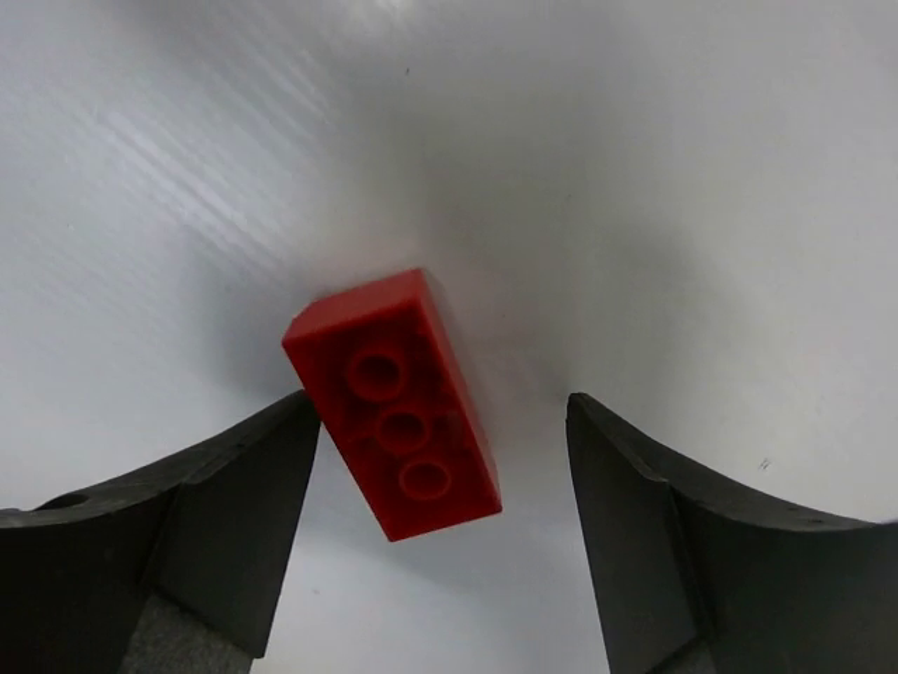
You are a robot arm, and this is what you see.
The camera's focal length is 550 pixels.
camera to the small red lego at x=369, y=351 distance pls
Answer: Approximately 4.5 inches
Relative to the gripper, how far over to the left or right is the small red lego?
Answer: Left by 0.5 inches
